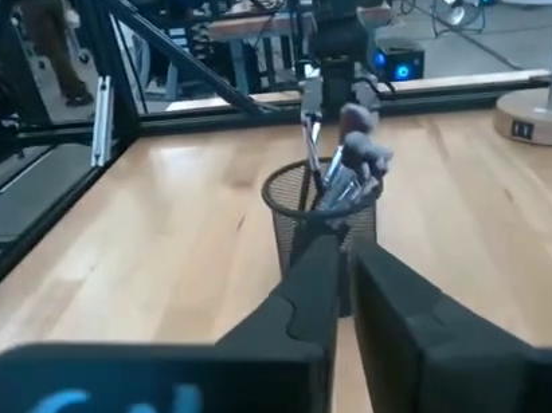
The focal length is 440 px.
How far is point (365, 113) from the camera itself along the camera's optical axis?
342 millimetres

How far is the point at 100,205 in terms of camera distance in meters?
0.591

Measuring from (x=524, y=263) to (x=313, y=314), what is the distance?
14.99 inches

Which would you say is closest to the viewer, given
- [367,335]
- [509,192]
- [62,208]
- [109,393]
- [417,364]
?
[109,393]

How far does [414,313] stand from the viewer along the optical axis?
70 mm

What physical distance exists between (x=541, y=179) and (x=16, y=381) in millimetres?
589

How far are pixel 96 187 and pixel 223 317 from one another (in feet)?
1.226

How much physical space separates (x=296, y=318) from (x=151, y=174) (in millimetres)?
629

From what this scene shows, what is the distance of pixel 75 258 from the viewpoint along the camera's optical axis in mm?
481

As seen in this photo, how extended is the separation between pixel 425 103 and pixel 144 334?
617 mm

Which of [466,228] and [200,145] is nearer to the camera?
[466,228]

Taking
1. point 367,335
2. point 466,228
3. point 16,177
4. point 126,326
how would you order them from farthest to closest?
point 16,177, point 466,228, point 126,326, point 367,335

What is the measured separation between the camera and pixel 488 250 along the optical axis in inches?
15.84

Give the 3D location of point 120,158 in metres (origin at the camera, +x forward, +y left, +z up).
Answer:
(0.740, 0.257, 0.080)

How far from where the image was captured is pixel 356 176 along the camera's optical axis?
0.315m

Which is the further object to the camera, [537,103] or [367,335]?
[537,103]

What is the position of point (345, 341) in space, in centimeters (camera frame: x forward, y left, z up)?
(32.6, -5.3, -10.1)

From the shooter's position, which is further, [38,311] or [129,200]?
[129,200]

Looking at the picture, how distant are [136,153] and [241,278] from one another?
1.421ft

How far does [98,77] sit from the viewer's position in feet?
2.347

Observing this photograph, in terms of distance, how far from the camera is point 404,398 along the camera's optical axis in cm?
6.9

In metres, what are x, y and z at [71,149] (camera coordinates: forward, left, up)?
(0.786, 0.357, 0.101)

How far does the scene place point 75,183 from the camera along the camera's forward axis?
65.1 centimetres
